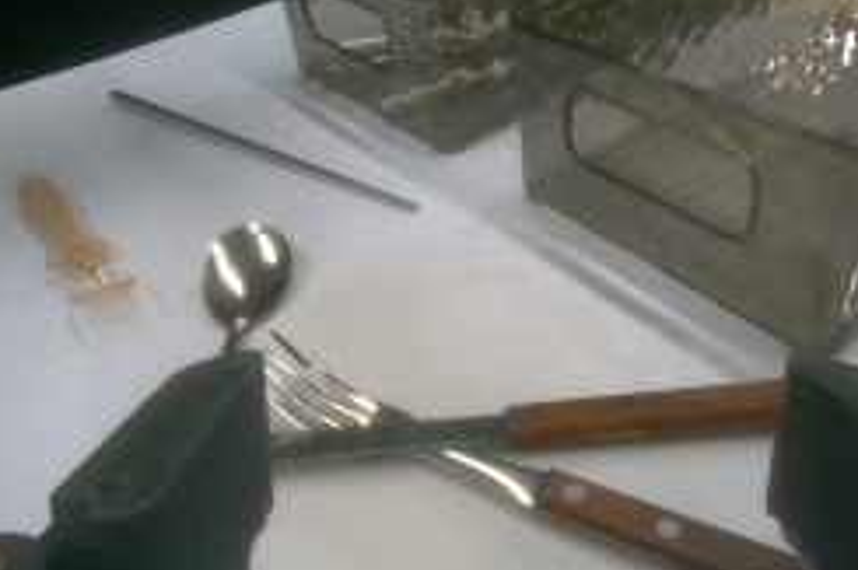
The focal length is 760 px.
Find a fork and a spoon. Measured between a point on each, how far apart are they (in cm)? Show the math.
Fork: at (705, 554), depth ≈ 19.1 cm
Spoon: at (246, 267), depth ≈ 30.1 cm
Offset in the image plane ≈ 16.7 cm
Depth offset = 30.1 − 19.1 = 11.0 cm
Straight-line distance = √(offset in the image plane² + depth offset²) = √(16.7² + 11.0²) = 20.0 cm
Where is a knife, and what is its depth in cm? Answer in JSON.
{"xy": [726, 407], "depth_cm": 22.5}
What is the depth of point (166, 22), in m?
1.168
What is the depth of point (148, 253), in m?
0.335
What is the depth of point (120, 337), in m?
0.295
